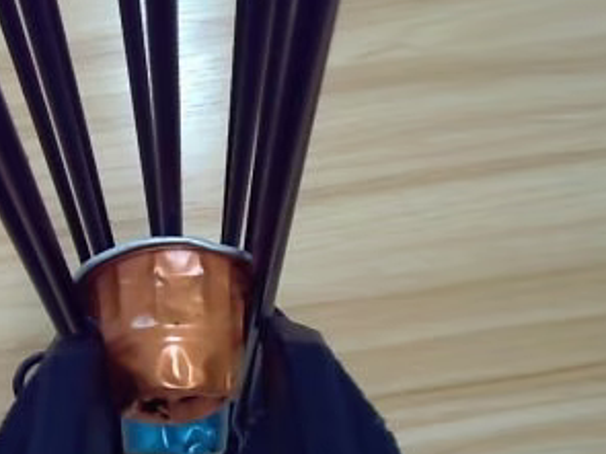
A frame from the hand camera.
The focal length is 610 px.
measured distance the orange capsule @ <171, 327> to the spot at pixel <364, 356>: 6.6 in.
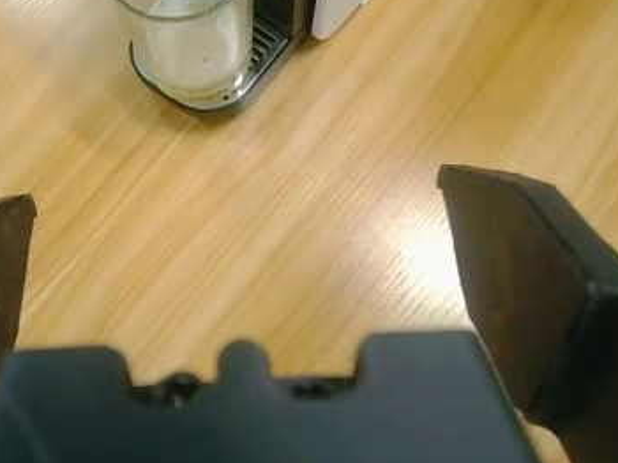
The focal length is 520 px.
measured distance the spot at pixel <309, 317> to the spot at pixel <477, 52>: 8.0 in.
